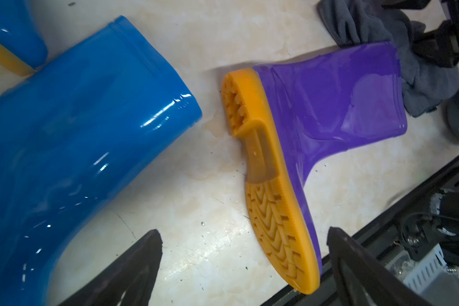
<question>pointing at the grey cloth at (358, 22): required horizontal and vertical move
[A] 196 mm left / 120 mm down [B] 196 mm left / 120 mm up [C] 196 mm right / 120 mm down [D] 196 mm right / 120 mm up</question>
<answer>[D]</answer>
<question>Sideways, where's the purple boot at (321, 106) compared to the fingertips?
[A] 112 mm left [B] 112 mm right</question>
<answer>[B]</answer>
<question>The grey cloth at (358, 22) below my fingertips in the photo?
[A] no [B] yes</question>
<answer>[A]</answer>
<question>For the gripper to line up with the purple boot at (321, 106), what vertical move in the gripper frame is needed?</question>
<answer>18 mm up</answer>
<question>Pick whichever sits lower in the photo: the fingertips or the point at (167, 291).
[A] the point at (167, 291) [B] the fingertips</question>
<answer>[A]</answer>
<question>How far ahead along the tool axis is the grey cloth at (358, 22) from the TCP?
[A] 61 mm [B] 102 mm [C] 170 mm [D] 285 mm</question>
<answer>[D]</answer>
